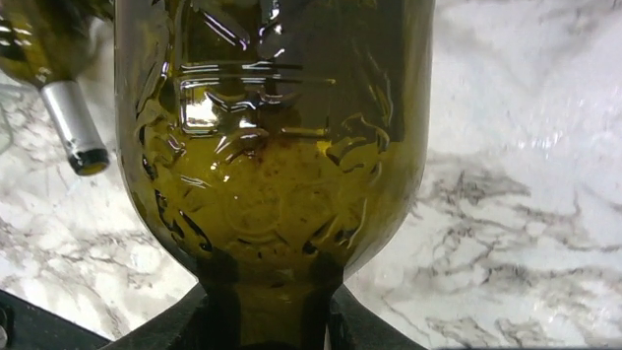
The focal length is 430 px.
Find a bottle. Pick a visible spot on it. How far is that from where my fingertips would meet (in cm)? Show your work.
Where the fingertips would meet: pixel (276, 277), depth ≈ 14.9 cm
Bottle: pixel (32, 32), depth ≈ 30.6 cm
Forward = object depth − fingertip depth = 30.6 − 14.9 = 15.7 cm
Right of the fingertips ≈ -18.2 cm
Down from the fingertips ≈ -15.7 cm
Distance = √(forward² + right² + down²) = √(15.7² + (-18.2)² + (-15.7)²) = 28.7 cm
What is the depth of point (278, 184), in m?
0.086
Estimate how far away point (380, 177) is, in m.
0.088
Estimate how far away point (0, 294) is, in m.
0.480
